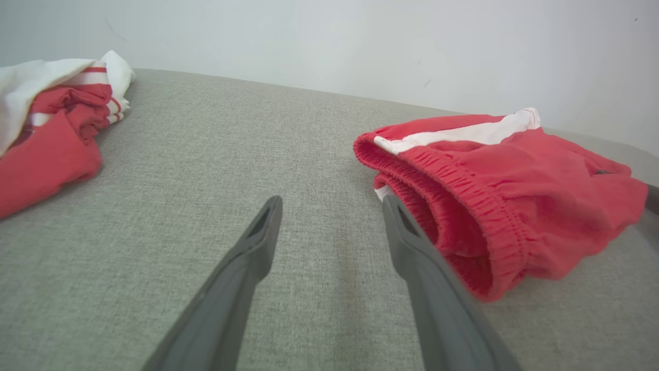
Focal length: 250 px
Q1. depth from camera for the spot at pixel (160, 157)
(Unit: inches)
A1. 7.5

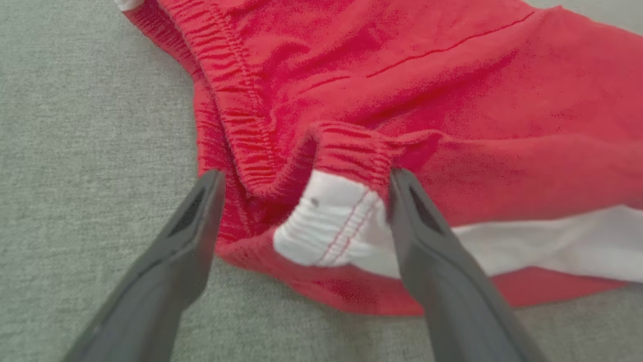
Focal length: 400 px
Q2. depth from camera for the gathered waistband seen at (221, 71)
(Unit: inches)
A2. 5.9

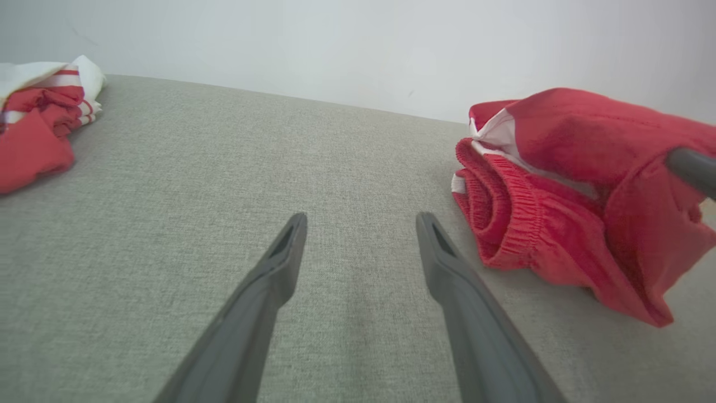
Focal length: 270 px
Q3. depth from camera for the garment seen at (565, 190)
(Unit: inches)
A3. 7.0

